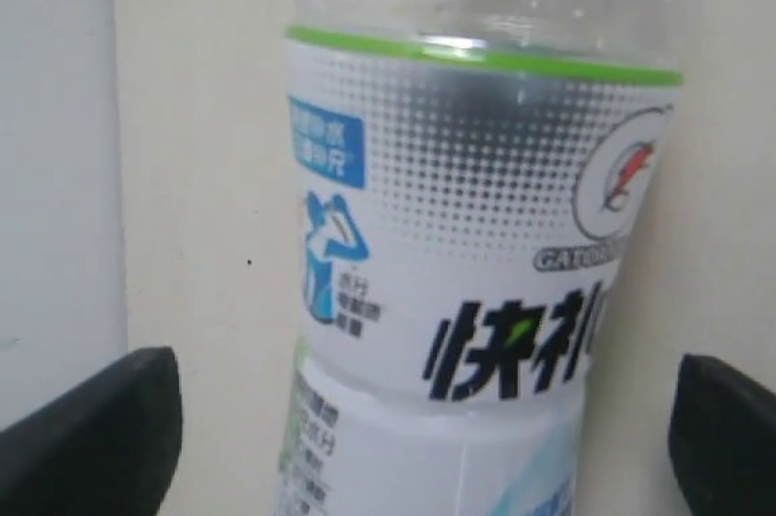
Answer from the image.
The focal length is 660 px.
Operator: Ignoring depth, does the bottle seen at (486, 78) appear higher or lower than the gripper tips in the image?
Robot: higher
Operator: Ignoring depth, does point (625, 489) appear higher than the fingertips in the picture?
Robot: no
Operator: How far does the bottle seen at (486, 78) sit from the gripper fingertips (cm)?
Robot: 6.0cm
